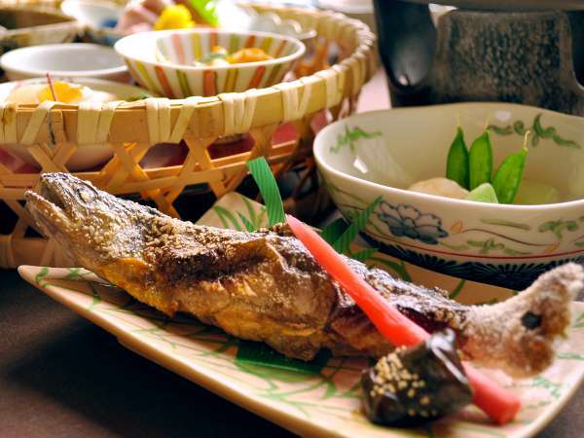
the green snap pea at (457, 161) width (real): 0.01 m
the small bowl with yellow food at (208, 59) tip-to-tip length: 0.10 m
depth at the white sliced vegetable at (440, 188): 0.54 m
